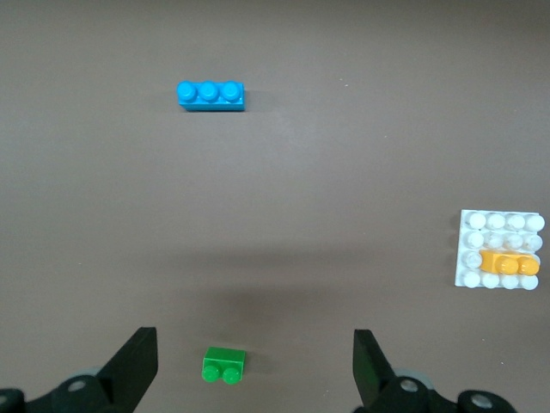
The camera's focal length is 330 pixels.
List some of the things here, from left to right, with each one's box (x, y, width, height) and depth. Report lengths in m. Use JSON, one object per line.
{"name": "blue toy brick", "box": [176, 81, 70, 30], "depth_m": 0.470}
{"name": "green toy brick", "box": [202, 347, 44, 38], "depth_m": 0.513}
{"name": "white toy brick plate", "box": [455, 210, 90, 80], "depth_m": 0.529}
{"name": "orange toy brick", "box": [480, 250, 60, 25], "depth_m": 0.497}

